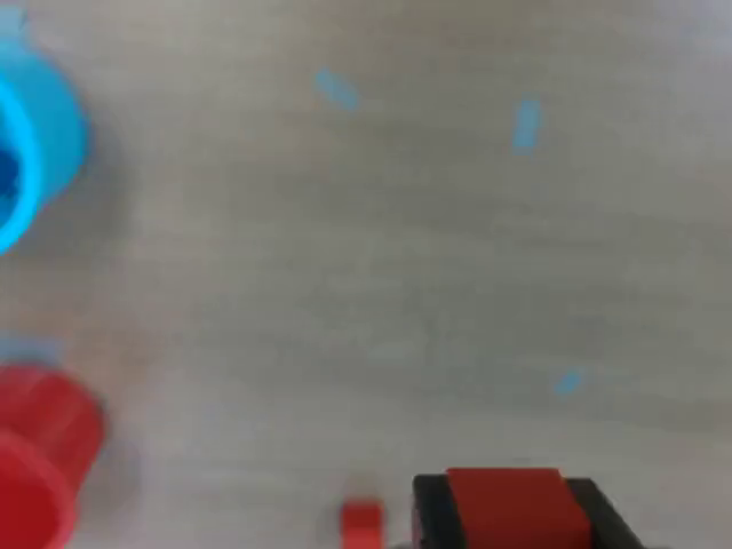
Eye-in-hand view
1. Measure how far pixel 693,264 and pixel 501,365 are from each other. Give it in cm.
around 11 centimetres
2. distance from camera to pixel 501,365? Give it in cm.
around 40 centimetres
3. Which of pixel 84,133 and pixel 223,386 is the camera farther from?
pixel 223,386
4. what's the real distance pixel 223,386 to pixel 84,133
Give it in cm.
around 16 centimetres
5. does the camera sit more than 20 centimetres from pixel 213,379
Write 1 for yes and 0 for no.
1
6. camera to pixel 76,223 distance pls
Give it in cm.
around 36 centimetres
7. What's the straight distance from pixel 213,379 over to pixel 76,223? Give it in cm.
around 11 centimetres
